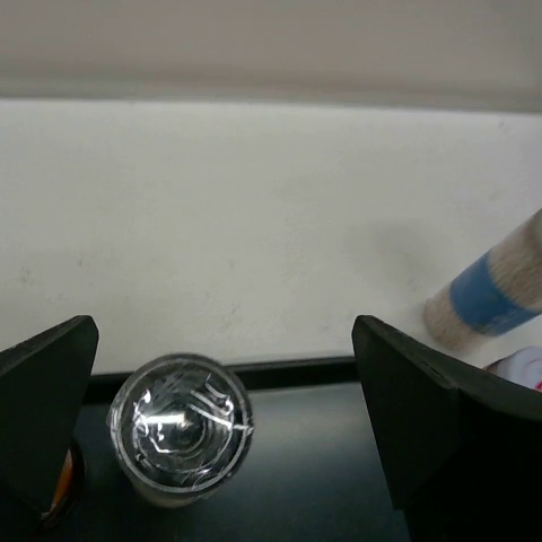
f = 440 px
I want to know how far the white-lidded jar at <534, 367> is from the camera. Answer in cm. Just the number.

28.0

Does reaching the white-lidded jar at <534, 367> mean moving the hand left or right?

right

